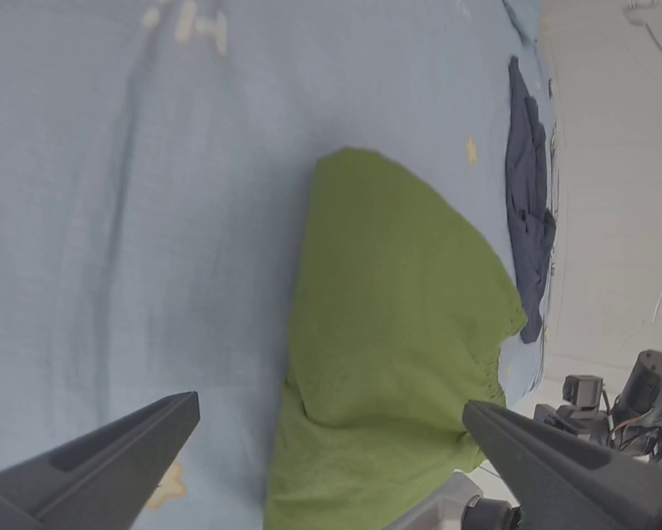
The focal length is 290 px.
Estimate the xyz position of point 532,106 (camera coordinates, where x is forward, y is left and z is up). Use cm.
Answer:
(52.0, -46.2, 36.0)

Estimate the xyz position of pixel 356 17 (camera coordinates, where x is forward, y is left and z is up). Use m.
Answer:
(0.186, -0.021, 0.199)

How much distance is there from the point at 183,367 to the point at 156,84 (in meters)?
0.14

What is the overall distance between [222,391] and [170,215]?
0.10 meters

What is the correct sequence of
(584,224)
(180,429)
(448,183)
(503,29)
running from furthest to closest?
(584,224) > (503,29) > (448,183) > (180,429)

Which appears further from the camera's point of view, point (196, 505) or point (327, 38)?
point (327, 38)

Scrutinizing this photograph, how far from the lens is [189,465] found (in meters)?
0.13

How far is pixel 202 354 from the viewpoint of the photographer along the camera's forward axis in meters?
0.14

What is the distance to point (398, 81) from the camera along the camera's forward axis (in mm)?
224

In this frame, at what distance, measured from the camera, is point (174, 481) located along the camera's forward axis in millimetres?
126

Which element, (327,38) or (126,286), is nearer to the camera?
(126,286)

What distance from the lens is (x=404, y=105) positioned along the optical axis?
23.2 centimetres

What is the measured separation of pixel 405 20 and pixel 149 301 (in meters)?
0.32

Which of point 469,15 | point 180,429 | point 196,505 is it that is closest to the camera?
point 180,429

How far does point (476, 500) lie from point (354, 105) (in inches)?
22.34

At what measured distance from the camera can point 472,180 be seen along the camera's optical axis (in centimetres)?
33.1

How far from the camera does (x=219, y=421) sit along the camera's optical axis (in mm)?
145

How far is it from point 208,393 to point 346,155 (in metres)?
0.15

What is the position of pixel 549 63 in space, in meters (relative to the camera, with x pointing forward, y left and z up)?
(0.778, -0.827, 0.760)

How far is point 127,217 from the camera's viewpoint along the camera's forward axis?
11.0cm

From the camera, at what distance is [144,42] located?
0.329 ft

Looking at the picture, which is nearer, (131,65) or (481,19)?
(131,65)

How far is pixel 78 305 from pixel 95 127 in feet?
0.25
